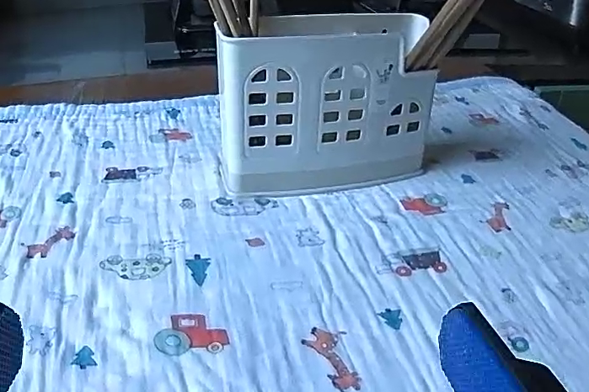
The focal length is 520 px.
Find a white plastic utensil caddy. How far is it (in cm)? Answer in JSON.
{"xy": [321, 109], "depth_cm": 42.2}
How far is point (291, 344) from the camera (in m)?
0.307
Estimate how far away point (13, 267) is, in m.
0.366
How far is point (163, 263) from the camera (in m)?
0.373
